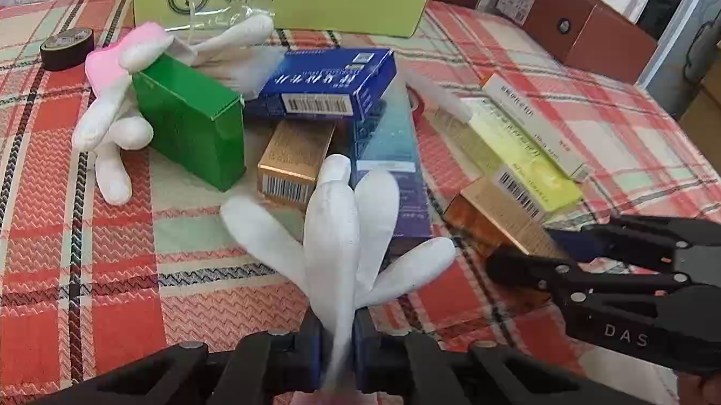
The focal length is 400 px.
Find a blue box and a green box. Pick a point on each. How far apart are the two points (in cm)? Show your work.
Blue box: pixel (341, 82), depth ≈ 20.1 cm
Green box: pixel (195, 116), depth ≈ 16.8 cm
Offset across the image ≈ 7.1 cm
Depth offset = 20.1 - 16.8 = 3.3 cm
Distance = sqrt(offset across the image^2 + depth offset^2) = sqrt(7.1^2 + 3.3^2) = 7.8 cm
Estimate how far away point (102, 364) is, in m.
0.14
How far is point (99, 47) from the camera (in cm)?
26.6
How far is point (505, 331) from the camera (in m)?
0.20
